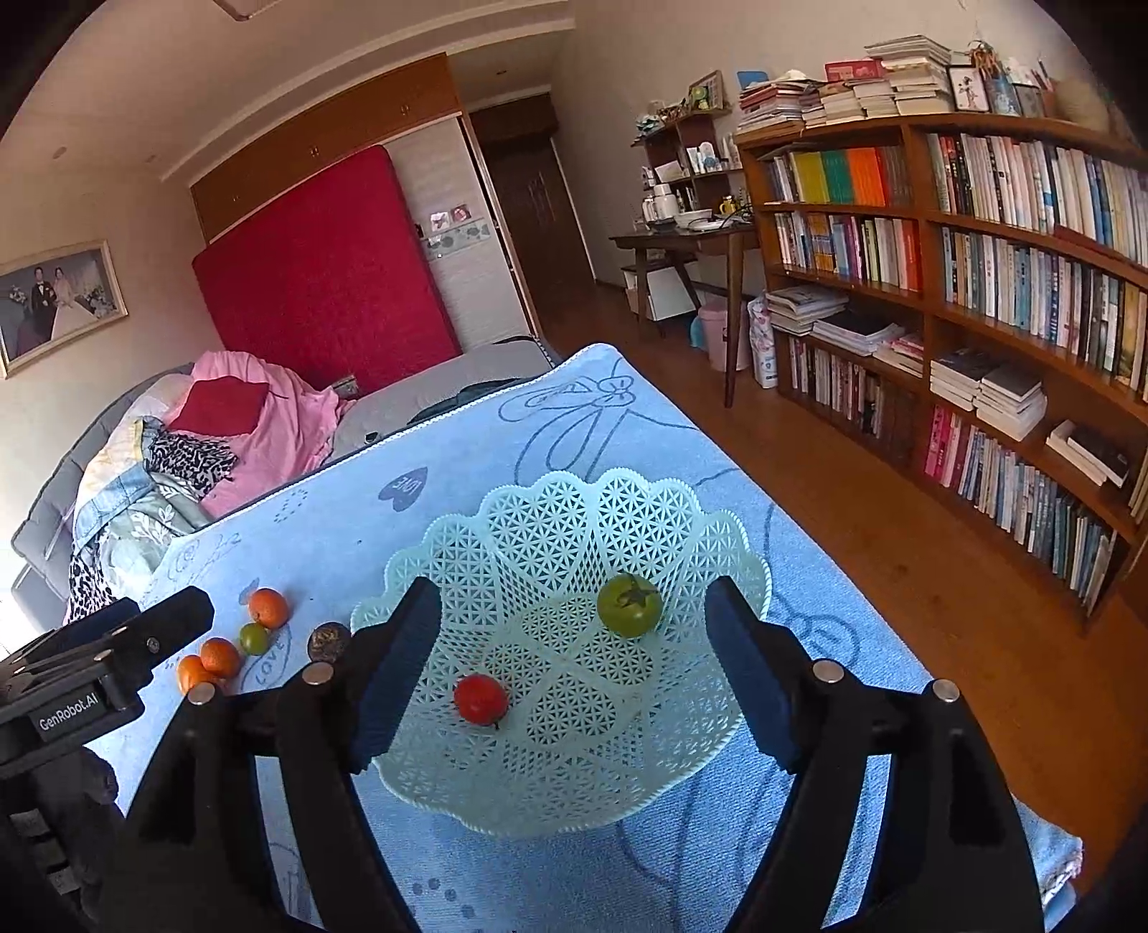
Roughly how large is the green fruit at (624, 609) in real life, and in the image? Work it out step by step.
Physical size ≈ 3.2 cm
Edges: (607, 627), (651, 583)
Apparent size = √((651 - 607)² + (627 - 583)²) = 62 px
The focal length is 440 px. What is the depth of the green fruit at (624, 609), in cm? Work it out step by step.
Distance from the camera = focal length · physical size / apparent size = 440 · 3.2 / 62 = 22.7 cm
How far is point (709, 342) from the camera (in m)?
2.17
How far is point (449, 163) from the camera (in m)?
2.68
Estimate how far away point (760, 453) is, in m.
1.50
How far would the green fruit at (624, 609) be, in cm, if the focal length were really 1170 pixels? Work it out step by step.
Distance from the camera = focal length · physical size / apparent size = 1170 · 3.2 / 62 = 60.4 cm
